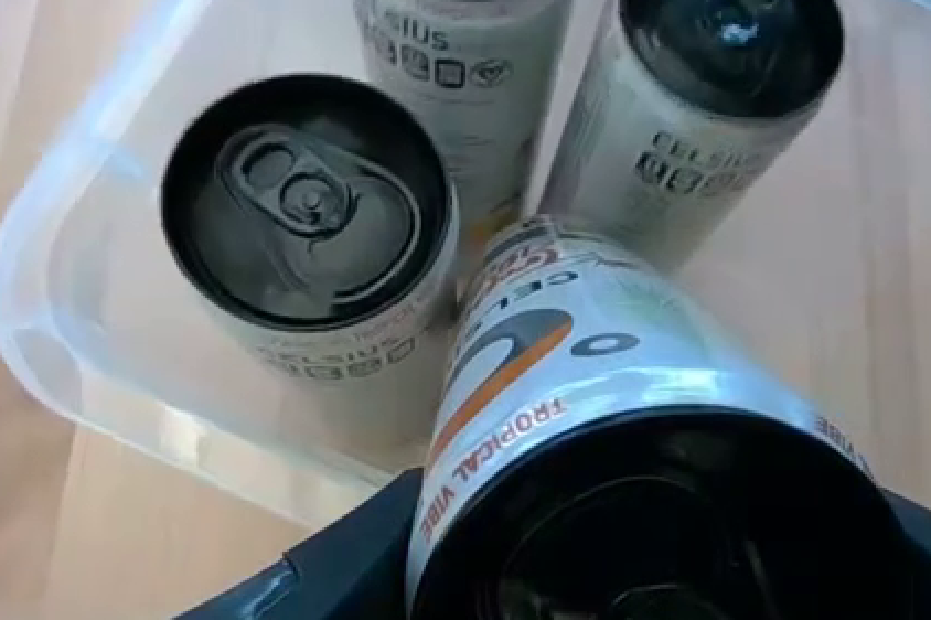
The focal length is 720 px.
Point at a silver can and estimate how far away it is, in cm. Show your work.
Pixel: (656, 579)
Endpoints: (422, 492), (879, 492)
Size in the image = 879 − 422 = 457 px
Physical size ≈ 5.1 cm
Distance = focal length × physical size / size in the image = 720 × 5.1 / 457 = 8.0 cm
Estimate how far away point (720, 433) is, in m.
0.08
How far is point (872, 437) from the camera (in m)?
0.32
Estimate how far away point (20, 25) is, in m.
0.30
